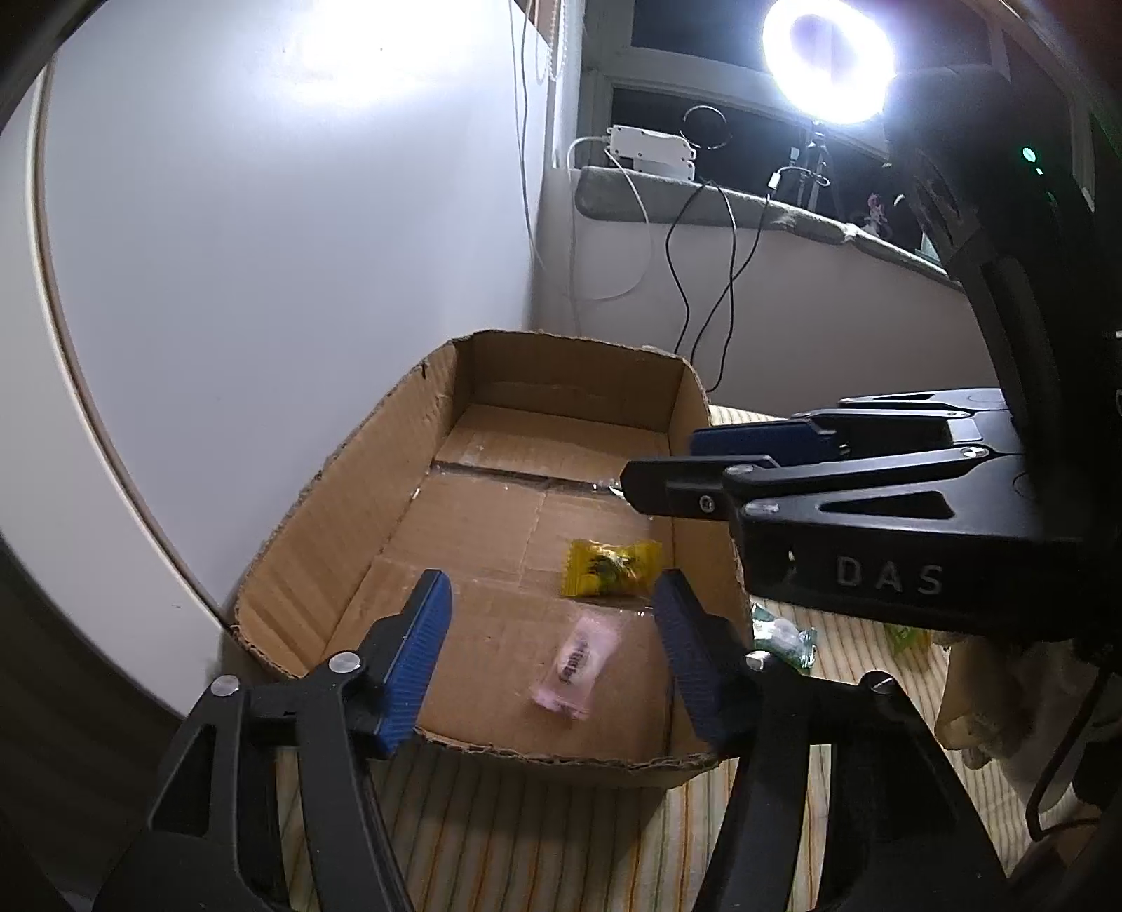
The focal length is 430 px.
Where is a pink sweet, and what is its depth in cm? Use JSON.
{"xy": [577, 661], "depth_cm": 16.7}
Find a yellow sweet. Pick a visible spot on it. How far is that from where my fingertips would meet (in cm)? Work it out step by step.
Where the fingertips would meet: pixel (550, 577), depth ~ 13.1 cm
Yellow sweet: pixel (612, 567), depth ~ 19.8 cm
Forward = object depth - fingertip depth = 19.8 - 13.1 = 6.7 cm
Right of the fingertips ~ 2.9 cm
Down from the fingertips ~ 1.3 cm
Straight-line distance = sqrt(forward**2 + right**2 + down**2) = sqrt(6.7**2 + 2.9**2 + 1.3**2) = 7.4 cm
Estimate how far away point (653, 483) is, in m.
0.134
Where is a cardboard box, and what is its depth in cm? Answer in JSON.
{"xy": [393, 506], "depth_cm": 22.6}
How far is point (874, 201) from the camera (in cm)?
87.6
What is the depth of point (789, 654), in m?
0.171
